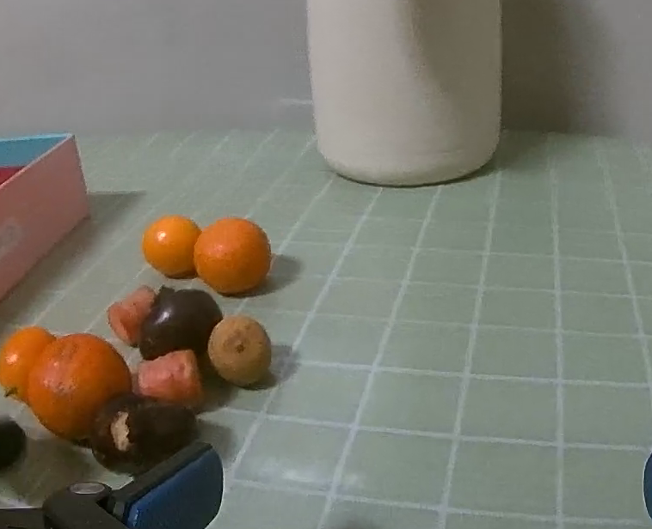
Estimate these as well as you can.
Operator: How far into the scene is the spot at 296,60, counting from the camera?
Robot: 56.3 cm
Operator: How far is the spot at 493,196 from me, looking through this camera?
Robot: 39.4 cm
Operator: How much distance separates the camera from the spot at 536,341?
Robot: 26.4 cm
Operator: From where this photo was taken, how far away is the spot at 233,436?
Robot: 23.6 cm
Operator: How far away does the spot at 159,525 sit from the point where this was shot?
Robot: 10.1 cm
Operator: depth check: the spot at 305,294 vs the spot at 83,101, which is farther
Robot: the spot at 83,101
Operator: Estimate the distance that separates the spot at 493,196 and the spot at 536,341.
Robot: 15.1 cm
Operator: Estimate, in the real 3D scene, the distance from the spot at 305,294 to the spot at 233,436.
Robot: 9.9 cm
